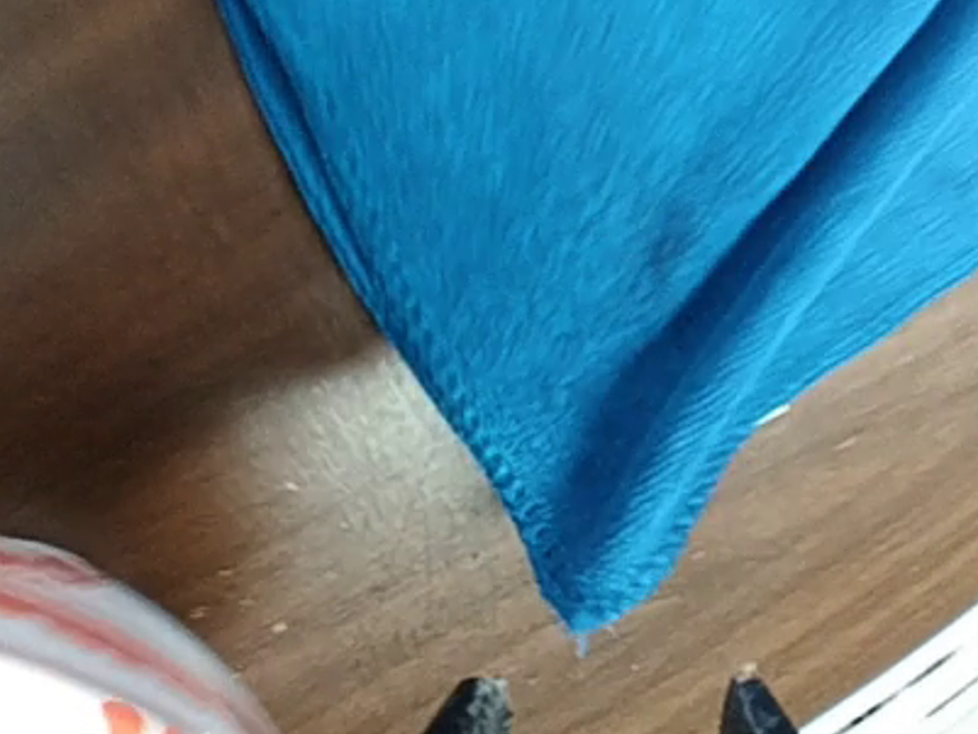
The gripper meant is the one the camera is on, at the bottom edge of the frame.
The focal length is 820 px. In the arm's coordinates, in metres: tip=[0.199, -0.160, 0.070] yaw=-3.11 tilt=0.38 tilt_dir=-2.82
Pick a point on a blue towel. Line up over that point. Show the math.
Blue towel: pixel (674, 25)
Spot straight below the gripper: (494, 488)
Offset right in the picture ≈ 0.032 m
Offset up in the picture ≈ 0.081 m
Picture right, in the arm's axes = (cos(yaw), sin(yaw)) = (cos(-3.11), sin(-3.11)) = (-1.000, -0.032)
Picture up, in the arm's axes = (-sin(yaw), cos(yaw)) = (0.032, -1.000)
Move = offset right × picture right + offset up × picture up = 0.032 × (-1.000, -0.032) + 0.081 × (0.032, -1.000) = (-0.029, -0.082) m
Goal = tip + move = (0.199, -0.160) + (-0.029, -0.082) = (0.170, -0.242) m
Distance to move = √((-0.029)² + (-0.082)²) = 0.087 m
Already lined up (within 0.02 m)? 0.087 ≥ 0.02, so no
